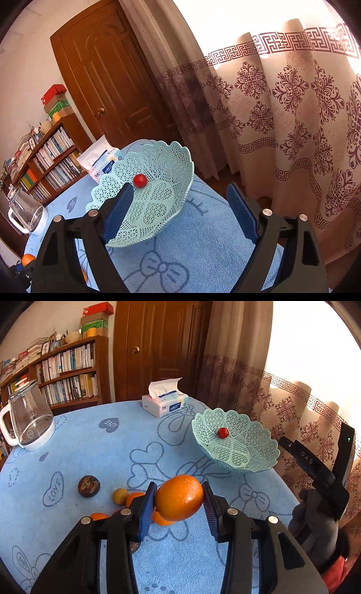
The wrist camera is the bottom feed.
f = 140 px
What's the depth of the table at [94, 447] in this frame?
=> That's 277 millimetres.
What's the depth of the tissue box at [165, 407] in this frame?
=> That's 389 millimetres.
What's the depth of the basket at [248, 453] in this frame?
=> That's 317 millimetres.
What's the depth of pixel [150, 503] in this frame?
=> That's 91 millimetres.
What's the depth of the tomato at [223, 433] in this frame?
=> That's 336 millimetres.
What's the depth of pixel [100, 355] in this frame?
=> That's 755 millimetres.
